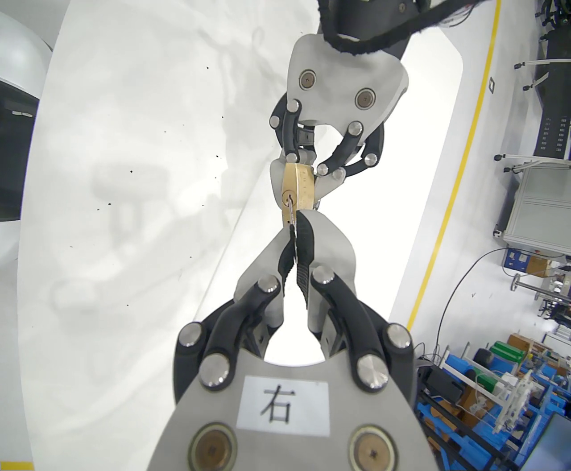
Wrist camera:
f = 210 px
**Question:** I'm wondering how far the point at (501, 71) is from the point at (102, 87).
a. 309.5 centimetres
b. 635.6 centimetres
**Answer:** a.

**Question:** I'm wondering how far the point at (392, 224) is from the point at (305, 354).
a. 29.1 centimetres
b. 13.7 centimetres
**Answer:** a.

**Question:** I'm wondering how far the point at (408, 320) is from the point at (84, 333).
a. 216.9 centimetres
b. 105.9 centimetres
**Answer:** a.

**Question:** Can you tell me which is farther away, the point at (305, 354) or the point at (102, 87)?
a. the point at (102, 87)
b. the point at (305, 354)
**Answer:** b.

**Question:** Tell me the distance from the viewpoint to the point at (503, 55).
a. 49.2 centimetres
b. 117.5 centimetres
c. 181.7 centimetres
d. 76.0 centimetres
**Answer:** c.

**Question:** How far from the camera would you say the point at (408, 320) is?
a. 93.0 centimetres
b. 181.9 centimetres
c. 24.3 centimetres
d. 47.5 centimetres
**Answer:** b.

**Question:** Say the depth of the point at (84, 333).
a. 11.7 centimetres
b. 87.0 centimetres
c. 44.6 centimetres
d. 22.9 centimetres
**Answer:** d.

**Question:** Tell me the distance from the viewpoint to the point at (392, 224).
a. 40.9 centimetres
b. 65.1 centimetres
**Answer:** a.

